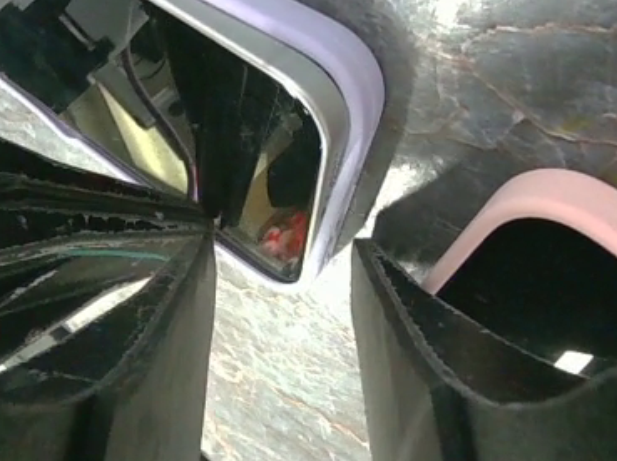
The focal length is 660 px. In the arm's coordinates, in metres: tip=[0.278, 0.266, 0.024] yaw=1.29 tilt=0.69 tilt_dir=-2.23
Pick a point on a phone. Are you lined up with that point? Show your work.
Phone: at (219, 94)
Going straight down, the gripper lands at: (287, 250)
Offset right in the image ≈ -0.015 m
Offset up in the image ≈ 0.037 m
Image right, in the arm's axes = (cos(yaw), sin(yaw)) = (cos(1.29), sin(1.29)) = (0.277, 0.961)
Image up, in the arm's axes = (-sin(yaw), cos(yaw)) = (-0.961, 0.277)
Move = offset right × image right + offset up × image up = -0.015 × (0.277, 0.961) + 0.037 × (-0.961, 0.277) = (-0.040, -0.004) m
Target = tip + move = (0.278, 0.266) + (-0.040, -0.004) = (0.238, 0.262) m
Distance to move = √((-0.040)² + (-0.004)²) = 0.040 m
Lined up (within 0.02 m)? 0.040 ≥ 0.02, so no
